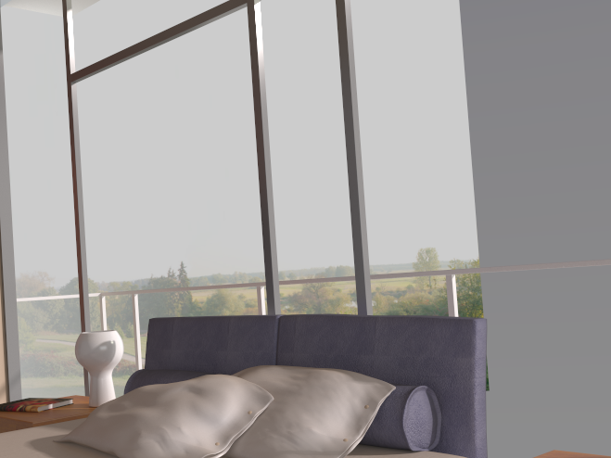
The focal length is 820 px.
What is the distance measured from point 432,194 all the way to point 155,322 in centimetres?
2013

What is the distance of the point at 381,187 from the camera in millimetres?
23080

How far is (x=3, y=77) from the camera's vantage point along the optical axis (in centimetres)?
565

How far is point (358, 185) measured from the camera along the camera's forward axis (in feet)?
11.0

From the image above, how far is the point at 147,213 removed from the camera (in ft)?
73.4

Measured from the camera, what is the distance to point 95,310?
22.0m

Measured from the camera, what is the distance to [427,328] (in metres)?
2.55

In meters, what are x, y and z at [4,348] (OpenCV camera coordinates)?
(-2.07, 0.82, 5.50)

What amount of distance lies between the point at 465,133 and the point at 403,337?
844 inches

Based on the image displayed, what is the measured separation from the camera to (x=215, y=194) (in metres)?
22.6

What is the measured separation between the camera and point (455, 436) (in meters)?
2.42

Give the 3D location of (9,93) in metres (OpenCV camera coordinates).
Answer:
(-8.12, -3.74, 22.19)

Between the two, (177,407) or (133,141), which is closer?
(177,407)

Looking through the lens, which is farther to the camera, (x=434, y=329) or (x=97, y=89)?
(x=97, y=89)

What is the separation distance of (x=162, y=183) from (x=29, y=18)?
5.87 metres

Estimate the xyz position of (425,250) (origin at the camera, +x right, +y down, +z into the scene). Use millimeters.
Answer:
(3305, 610, 23085)

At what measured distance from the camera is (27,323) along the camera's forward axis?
21.8 meters

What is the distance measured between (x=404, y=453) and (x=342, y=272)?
20477mm

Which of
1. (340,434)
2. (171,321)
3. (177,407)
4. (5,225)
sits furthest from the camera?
(5,225)

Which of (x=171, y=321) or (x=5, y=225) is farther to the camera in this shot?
(x=5, y=225)

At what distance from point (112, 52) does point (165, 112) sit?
2.22m

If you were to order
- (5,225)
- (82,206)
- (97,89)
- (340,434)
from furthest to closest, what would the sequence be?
(97,89) → (5,225) → (82,206) → (340,434)

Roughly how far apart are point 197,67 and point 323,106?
364cm
